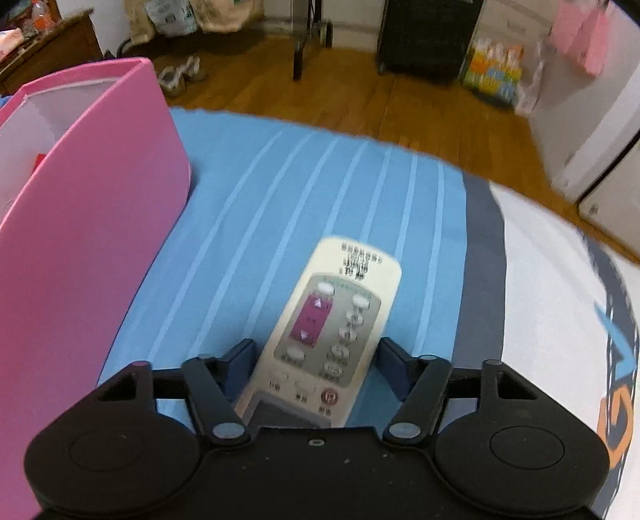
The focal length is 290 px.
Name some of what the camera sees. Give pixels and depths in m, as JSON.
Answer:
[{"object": "pink box", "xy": [81, 224], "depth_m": 0.120}, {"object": "wooden floor", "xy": [360, 103], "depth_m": 0.959}, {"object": "purple panel", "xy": [311, 321], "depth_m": 0.161}]

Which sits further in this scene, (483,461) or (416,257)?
(416,257)

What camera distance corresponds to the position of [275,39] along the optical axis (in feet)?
3.859

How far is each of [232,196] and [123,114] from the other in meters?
0.109

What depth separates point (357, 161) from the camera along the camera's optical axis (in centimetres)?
23.7

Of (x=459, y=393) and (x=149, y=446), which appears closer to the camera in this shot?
(x=149, y=446)

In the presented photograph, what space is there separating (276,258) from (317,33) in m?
1.343

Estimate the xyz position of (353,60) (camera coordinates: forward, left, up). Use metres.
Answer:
(1.097, -0.177, 1.003)

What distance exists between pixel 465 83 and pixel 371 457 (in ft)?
5.100

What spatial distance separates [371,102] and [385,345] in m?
1.102

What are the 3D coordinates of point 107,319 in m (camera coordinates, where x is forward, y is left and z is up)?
(0.159, 0.136, -0.027)

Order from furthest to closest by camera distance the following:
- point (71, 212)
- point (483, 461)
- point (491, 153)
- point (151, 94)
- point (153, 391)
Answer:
point (491, 153)
point (151, 94)
point (71, 212)
point (153, 391)
point (483, 461)

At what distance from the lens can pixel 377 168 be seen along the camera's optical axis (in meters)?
0.234

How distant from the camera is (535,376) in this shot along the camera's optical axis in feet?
0.518

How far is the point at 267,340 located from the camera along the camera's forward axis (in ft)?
0.570

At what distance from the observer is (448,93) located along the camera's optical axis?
1.043m

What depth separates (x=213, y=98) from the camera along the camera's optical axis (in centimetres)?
95.1

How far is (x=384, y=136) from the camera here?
0.892 metres
